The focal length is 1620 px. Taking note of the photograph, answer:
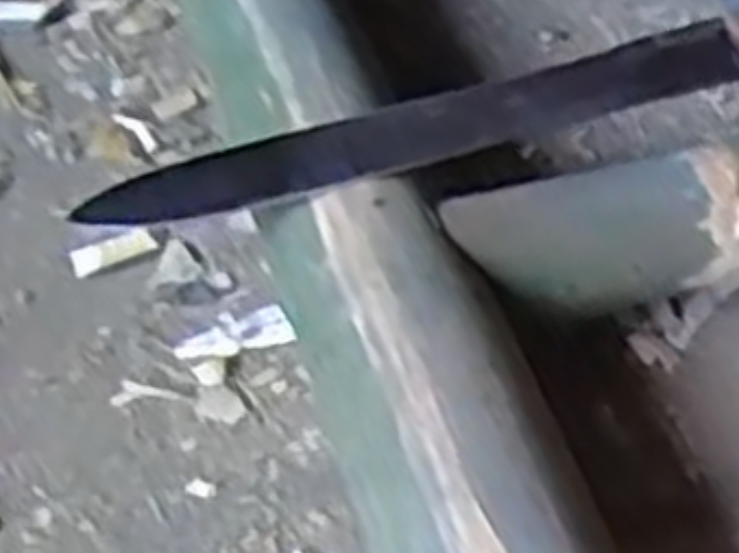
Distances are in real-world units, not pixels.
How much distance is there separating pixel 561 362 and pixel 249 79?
0.138 metres

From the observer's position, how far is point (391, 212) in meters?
0.469

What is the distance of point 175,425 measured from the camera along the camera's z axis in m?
0.506

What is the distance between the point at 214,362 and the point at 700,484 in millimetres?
160

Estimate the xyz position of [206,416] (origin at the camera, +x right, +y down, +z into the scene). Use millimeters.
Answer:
(-49, 43, 507)

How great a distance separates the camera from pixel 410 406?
41.6 centimetres

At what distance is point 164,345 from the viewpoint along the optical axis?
535 mm

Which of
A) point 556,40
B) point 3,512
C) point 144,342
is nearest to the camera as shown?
point 3,512

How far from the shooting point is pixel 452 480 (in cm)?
39.3

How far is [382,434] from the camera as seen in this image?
0.419m

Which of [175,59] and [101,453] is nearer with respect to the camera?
[101,453]

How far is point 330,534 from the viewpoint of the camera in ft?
1.529

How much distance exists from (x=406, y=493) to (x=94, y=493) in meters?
0.125

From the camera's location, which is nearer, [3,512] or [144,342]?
[3,512]

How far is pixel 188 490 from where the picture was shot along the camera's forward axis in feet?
1.591

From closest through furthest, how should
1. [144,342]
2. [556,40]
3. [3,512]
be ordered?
1. [3,512]
2. [144,342]
3. [556,40]

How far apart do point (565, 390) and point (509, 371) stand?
80 mm

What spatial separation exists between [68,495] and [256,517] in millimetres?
57

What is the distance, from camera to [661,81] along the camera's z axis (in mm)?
488

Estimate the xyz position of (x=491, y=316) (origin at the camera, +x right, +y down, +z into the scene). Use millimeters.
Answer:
(33, 11, 438)

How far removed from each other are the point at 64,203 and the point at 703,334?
0.235 metres

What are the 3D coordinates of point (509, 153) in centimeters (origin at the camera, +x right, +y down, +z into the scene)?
(4.2, -3.7, 48.7)

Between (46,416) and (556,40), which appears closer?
(46,416)
